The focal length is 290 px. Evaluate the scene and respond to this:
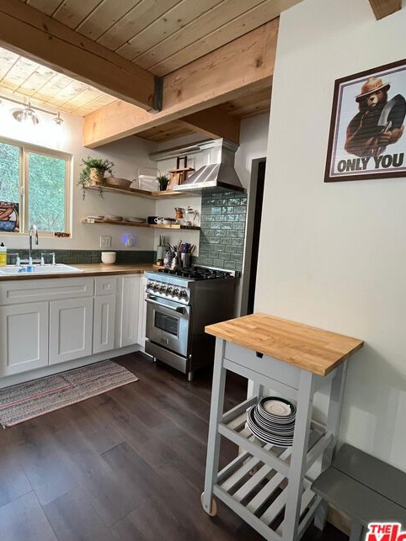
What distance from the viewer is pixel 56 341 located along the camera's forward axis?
2516 mm

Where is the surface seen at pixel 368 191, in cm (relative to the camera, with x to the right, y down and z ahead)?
(72, -34, 124)

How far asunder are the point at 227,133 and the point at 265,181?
151cm

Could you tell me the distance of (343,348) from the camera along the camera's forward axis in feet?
3.78

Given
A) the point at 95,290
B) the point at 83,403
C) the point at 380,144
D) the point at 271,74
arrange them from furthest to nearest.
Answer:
the point at 95,290 → the point at 83,403 → the point at 271,74 → the point at 380,144

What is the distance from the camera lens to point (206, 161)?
302 centimetres

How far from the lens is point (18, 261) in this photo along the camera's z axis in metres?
2.79

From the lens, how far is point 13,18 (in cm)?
151

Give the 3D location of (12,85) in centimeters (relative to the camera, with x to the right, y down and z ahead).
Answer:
(-165, -160, 248)

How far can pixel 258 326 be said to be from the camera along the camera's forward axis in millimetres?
1375

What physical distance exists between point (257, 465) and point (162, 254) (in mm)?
2617

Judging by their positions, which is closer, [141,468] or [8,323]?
[141,468]

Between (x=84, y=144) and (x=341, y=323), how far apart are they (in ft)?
10.2

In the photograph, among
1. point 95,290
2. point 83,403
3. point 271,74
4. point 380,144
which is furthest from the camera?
point 95,290

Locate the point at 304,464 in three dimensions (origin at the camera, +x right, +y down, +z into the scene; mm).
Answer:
(371, 711, 1053)

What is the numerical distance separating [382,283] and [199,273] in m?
1.85

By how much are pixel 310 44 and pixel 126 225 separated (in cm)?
264

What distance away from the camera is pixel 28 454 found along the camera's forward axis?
169 cm

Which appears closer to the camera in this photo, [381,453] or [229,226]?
[381,453]

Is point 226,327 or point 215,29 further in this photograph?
point 215,29

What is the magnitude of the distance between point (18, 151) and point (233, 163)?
2136 mm

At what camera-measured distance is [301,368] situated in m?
1.01

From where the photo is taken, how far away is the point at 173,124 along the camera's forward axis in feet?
9.92
